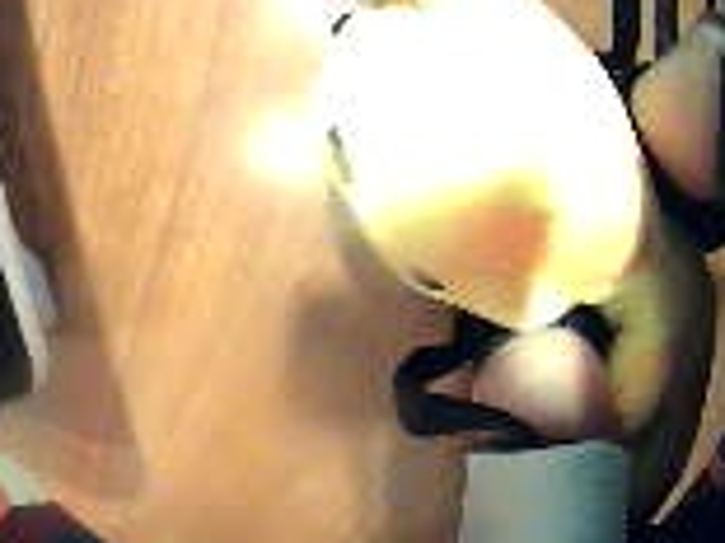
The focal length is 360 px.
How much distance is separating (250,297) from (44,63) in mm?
122

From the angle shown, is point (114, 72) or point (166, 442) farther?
point (166, 442)

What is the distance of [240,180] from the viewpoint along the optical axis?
10.1 cm

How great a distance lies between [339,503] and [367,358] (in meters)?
0.068

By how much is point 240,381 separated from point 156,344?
3.5 centimetres

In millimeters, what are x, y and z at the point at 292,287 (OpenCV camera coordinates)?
(-20, 5, 111)

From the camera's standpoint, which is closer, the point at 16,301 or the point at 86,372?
the point at 16,301

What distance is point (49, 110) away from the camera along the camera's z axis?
0.092 m

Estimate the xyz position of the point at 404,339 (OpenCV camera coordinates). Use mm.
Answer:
(13, 20, 114)

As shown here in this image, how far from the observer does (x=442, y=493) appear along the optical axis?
0.132 m

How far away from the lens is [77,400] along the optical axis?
0.137 m

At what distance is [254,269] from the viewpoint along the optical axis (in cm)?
11.0

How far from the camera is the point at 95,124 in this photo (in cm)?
9.5

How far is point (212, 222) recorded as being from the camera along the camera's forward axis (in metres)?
0.106

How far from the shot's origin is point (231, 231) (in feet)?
0.349

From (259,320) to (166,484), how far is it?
0.361 ft

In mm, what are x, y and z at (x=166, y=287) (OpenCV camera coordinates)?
(-66, 7, 114)

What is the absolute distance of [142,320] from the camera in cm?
11.9

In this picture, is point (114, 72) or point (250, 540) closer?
point (114, 72)

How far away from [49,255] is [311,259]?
0.366 feet

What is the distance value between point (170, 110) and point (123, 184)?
0.032 metres
